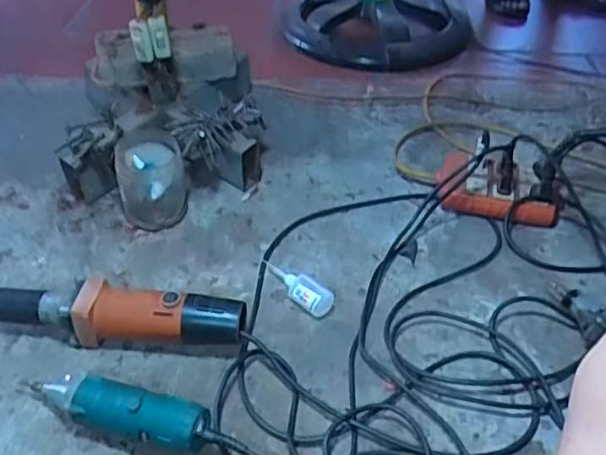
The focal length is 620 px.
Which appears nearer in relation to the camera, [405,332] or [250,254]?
[405,332]

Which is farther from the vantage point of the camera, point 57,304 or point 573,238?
point 573,238

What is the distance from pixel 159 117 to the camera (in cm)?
100.1

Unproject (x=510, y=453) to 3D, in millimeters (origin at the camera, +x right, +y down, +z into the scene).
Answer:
(220, 239, 656)

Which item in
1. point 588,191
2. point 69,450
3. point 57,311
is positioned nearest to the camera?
point 69,450

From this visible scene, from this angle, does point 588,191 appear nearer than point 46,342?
No

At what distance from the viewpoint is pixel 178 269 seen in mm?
861

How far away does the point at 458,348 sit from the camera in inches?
29.77

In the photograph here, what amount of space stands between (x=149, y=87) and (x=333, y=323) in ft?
1.595

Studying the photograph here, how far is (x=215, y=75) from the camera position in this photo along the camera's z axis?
1.060 metres

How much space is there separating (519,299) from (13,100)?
0.979 m

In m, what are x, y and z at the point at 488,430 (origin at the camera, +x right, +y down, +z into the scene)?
(0.202, 0.222, 0.675)

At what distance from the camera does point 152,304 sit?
725mm

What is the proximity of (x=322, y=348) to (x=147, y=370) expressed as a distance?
212 millimetres

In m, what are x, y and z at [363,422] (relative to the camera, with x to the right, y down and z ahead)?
(0.065, 0.212, 0.675)

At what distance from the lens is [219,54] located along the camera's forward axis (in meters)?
1.043

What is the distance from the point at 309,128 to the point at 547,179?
411 mm

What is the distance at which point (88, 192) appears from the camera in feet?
3.102

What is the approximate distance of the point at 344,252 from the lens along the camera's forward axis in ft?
2.901

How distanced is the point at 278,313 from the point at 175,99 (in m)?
0.428

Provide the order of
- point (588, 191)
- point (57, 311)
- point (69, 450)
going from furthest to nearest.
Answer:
point (588, 191)
point (57, 311)
point (69, 450)

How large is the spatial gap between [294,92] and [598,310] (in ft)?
2.289

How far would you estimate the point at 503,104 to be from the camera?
3.825 ft
